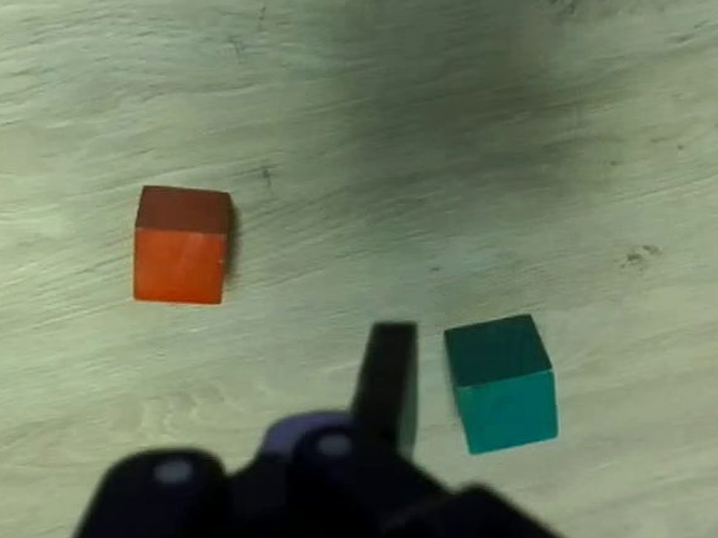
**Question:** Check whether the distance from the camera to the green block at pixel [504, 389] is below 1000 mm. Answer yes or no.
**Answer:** Yes.

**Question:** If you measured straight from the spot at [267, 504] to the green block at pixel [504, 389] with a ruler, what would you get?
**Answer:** Around 355 mm.

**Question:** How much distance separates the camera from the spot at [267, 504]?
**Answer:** Somewhere near 115 mm.

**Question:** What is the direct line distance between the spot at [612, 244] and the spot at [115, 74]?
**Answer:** approx 257 mm

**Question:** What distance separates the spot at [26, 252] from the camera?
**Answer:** About 441 mm from the camera.

